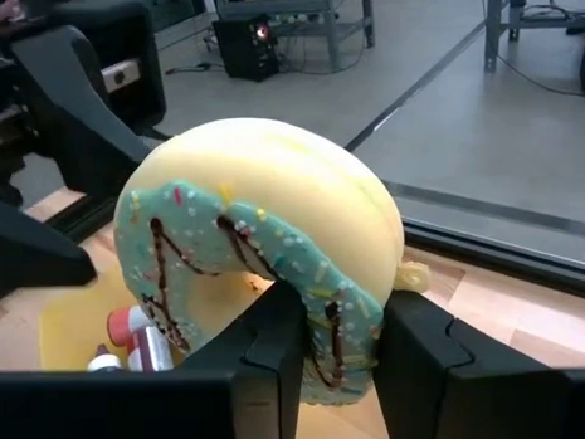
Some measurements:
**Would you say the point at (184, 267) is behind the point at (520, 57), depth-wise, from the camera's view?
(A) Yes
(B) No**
B

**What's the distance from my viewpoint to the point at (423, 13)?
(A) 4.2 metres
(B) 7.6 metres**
A

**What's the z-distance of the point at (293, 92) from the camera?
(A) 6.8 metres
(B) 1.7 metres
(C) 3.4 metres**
C

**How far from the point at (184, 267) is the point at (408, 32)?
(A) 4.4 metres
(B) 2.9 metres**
A

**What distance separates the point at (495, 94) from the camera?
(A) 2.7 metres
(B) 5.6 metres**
A

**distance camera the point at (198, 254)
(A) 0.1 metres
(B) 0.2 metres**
A

